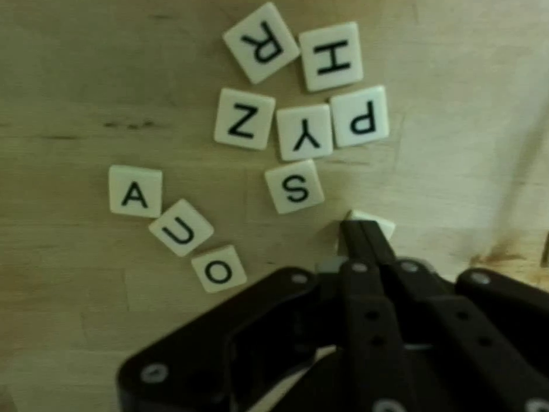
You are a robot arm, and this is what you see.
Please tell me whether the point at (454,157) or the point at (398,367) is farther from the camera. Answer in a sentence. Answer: Of the point at (454,157) and the point at (398,367), the one farther from the camera is the point at (454,157).
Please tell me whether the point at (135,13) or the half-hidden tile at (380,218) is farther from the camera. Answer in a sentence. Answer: Of the point at (135,13) and the half-hidden tile at (380,218), the one farther from the camera is the half-hidden tile at (380,218).
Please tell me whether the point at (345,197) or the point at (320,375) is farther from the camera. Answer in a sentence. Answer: Of the point at (345,197) and the point at (320,375), the one farther from the camera is the point at (345,197).
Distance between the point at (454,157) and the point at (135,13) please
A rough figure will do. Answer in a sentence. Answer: The real-world distance between the point at (454,157) and the point at (135,13) is approximately 5 inches.
